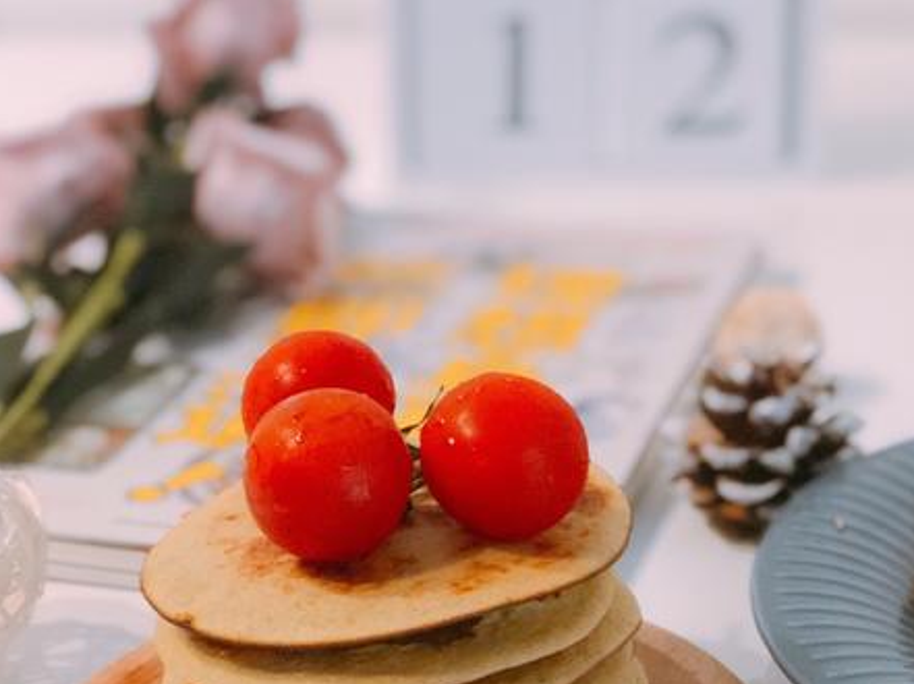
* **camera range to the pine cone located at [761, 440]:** 70.1cm
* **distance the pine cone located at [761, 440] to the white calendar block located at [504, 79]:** 30.6cm
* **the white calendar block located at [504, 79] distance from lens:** 97.5cm
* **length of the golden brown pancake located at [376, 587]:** 9.0cm
